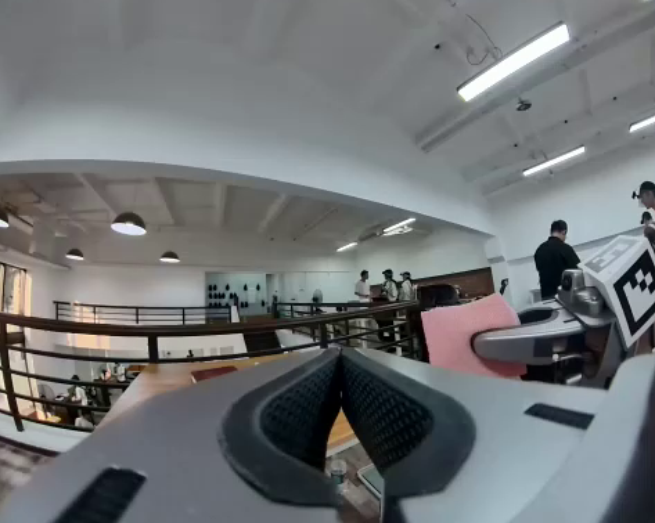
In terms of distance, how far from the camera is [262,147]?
1612mm

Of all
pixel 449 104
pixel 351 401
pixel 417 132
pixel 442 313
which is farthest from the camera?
pixel 417 132

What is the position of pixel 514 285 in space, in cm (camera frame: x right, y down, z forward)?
(419.5, 61.6, 372.4)

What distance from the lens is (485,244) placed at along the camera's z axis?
160.72 inches

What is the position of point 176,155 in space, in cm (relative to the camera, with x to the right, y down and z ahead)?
(-111.7, -75.6, 124.3)

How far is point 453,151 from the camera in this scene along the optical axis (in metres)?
2.934

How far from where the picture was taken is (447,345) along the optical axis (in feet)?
0.651

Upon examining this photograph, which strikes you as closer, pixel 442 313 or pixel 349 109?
pixel 442 313

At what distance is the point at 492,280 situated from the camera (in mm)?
4109

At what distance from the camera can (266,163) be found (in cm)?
160.0

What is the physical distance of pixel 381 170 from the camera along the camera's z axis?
2.308 meters

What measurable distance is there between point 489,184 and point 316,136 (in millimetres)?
4137

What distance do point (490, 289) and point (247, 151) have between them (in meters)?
5.441

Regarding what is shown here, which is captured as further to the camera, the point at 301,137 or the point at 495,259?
the point at 495,259

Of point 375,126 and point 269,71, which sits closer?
point 269,71

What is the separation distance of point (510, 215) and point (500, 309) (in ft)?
17.015

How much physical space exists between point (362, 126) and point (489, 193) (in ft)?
11.655

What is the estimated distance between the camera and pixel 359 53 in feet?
5.268

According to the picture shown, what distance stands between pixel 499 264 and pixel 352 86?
4.700 meters

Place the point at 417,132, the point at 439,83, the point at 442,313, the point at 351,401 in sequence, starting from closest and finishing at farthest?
1. the point at 351,401
2. the point at 442,313
3. the point at 439,83
4. the point at 417,132

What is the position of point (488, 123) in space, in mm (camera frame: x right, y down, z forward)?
(2413, -2059, 2262)

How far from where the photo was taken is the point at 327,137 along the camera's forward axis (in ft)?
6.550

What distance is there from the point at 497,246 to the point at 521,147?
7.228 feet
